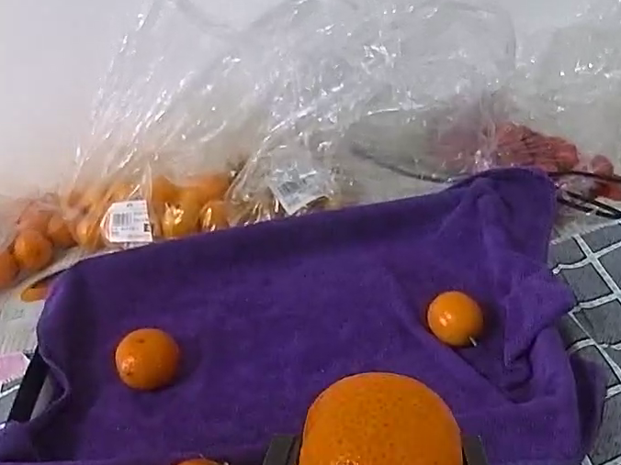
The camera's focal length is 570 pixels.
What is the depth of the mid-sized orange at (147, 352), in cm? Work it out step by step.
True span: about 3.9 cm
Edges: (147, 328), (147, 391)
Span in pixels = 391 - 328 = 63 px
Depth = focal length * true span / span in pixels = 570 * 3.9 / 63 = 35.3 cm
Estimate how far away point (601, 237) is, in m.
0.39
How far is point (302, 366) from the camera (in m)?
0.34
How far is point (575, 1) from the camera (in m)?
0.49
